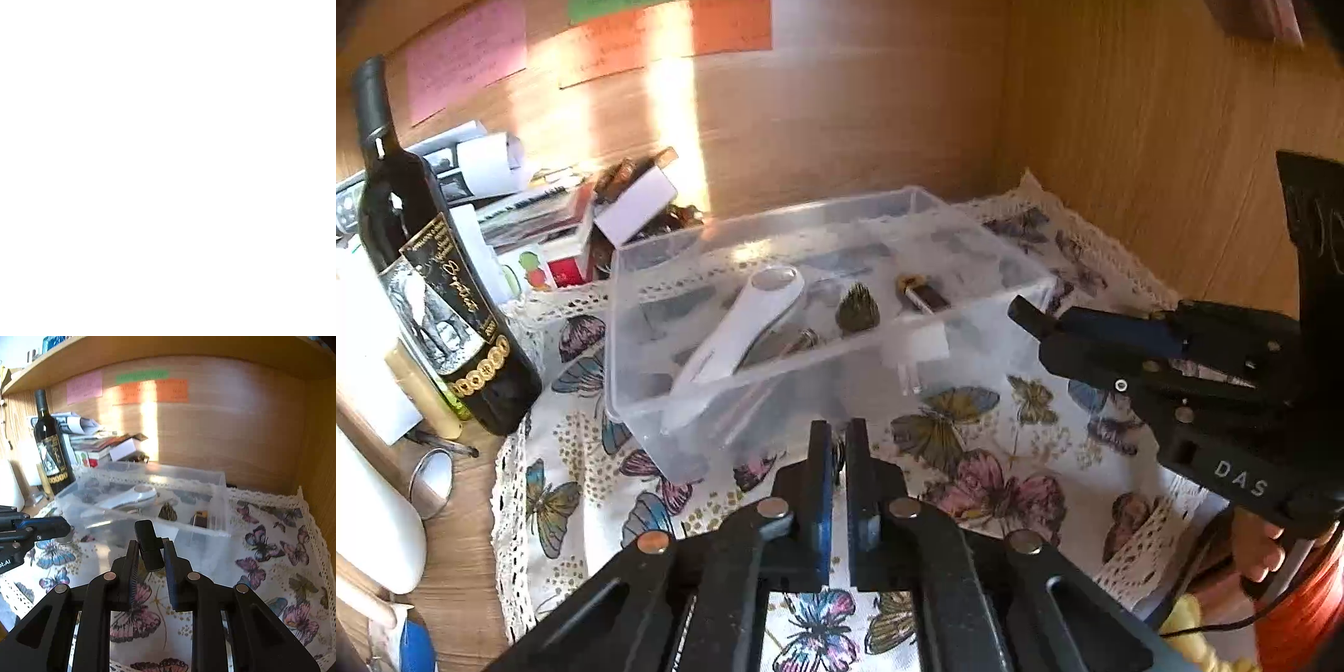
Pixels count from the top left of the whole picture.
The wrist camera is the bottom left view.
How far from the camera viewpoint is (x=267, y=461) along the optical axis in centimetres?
34.8

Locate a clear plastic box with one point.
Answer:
(221,501)

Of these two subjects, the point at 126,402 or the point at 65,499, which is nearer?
the point at 65,499

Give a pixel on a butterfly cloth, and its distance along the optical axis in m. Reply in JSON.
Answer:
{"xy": [270, 568], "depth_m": 0.191}

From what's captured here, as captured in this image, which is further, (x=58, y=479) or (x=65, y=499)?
(x=58, y=479)

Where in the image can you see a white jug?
(4, 486)

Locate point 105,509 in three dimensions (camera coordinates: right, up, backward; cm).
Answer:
(-7.5, -0.7, -18.4)

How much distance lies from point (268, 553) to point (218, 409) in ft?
1.050

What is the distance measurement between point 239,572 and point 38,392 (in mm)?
517

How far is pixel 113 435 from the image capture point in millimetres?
376

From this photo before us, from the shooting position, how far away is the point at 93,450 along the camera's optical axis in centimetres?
33.6

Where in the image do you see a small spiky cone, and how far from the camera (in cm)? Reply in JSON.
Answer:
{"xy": [167, 513], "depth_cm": 27.3}

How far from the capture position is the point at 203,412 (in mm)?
331

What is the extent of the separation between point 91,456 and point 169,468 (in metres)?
0.201

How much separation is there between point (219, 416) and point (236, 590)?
1.223ft

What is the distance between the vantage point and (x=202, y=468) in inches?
16.31

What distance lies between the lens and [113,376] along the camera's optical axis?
30.7 cm

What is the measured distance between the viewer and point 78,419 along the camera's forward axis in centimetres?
28.3

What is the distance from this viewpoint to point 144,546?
0.121 metres

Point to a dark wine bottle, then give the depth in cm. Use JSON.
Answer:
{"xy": [52, 447], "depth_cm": 27.0}

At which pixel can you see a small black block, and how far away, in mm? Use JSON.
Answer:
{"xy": [149, 545], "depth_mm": 122}

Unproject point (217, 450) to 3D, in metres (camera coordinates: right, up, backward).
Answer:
(0.129, 0.134, -0.377)
